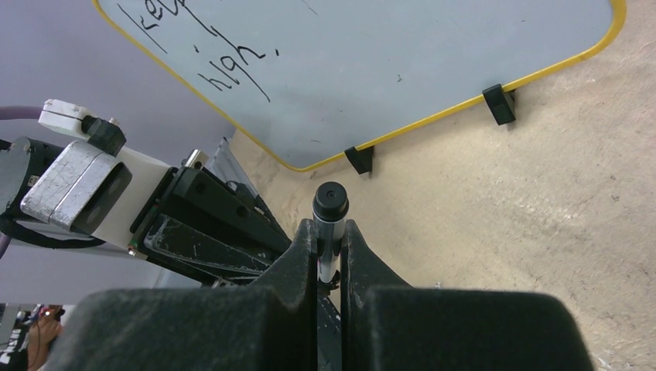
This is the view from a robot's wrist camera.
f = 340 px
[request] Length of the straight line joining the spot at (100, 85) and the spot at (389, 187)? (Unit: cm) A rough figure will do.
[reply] 58 centimetres
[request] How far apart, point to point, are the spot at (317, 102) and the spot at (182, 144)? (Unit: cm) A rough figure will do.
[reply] 50 centimetres
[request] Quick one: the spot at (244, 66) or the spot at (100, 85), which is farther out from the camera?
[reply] the spot at (100, 85)
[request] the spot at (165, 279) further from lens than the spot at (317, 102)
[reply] yes
